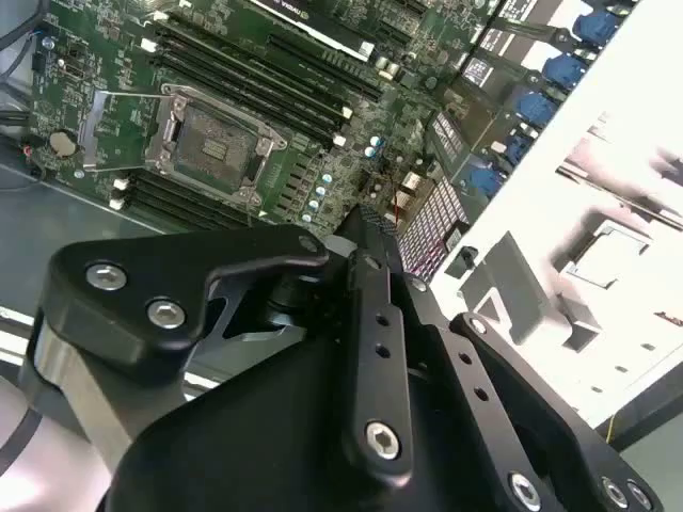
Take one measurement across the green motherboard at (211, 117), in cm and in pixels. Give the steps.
True size ≈ 32.0 cm
Edges: (31, 117), (431, 117)
Size in pixels = 431 − 31 = 400 px
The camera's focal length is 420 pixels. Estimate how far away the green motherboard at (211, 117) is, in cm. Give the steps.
Distance = focal length × true size ÷ size in pixels = 420 × 32.0 ÷ 400 = 33.6 cm
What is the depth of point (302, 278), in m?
0.110
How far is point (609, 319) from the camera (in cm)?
44.6
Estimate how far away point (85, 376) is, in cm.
6.8
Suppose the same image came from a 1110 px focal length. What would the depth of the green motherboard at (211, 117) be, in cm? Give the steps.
Distance = focal length × true size ÷ size in pixels = 1110 × 32.0 ÷ 400 = 88.8 cm
